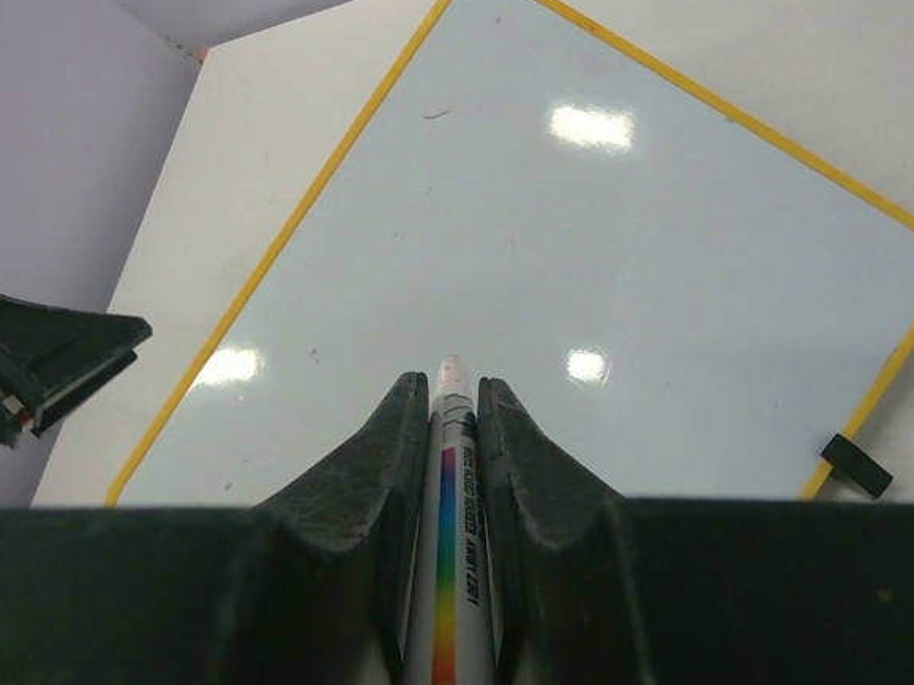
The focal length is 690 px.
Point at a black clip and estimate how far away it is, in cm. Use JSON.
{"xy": [854, 466], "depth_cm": 30.5}
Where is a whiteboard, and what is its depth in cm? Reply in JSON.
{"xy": [561, 228], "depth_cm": 32.7}
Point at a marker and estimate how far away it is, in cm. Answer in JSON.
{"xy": [452, 535], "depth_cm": 9.3}
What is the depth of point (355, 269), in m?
0.336
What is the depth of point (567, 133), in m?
0.329
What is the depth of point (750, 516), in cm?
3.3
